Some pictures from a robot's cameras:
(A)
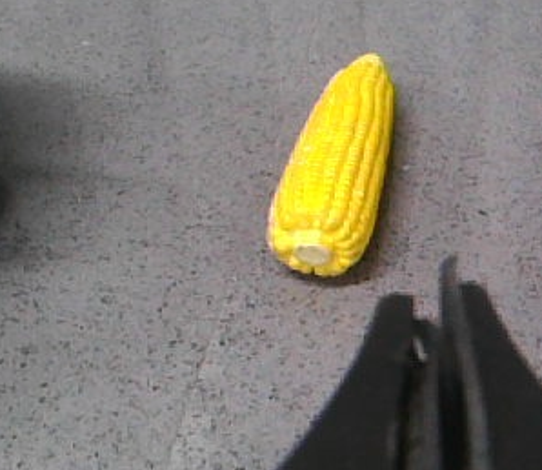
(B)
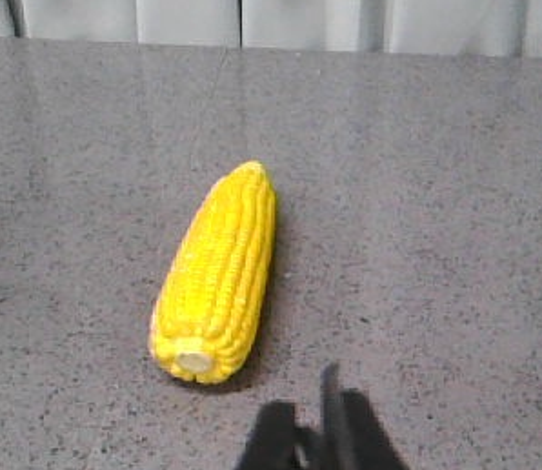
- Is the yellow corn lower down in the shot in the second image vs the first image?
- yes
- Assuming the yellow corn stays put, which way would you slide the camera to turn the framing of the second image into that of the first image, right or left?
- left
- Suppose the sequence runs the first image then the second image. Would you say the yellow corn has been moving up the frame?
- no
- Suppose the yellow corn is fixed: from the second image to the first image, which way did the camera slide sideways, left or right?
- left
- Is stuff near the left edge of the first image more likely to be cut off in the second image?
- yes
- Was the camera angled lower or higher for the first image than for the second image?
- lower
